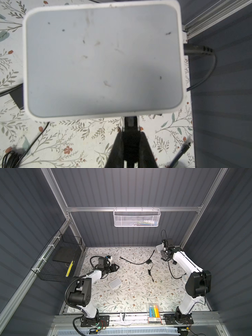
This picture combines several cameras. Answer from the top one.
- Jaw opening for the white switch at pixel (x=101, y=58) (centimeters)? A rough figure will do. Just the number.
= 7
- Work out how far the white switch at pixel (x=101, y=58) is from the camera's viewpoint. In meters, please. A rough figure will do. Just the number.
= 0.08
